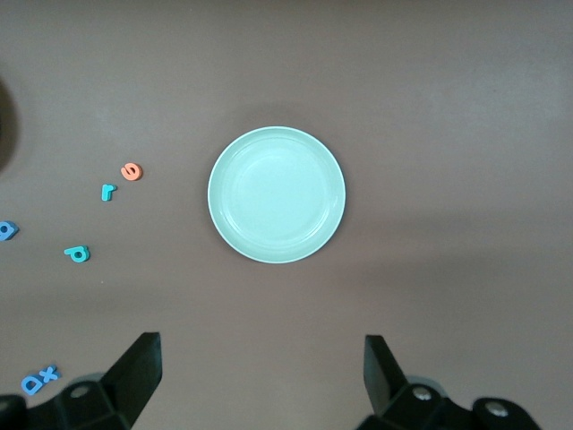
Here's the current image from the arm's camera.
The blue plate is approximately 20 cm in width.
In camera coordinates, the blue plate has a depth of 52 cm.
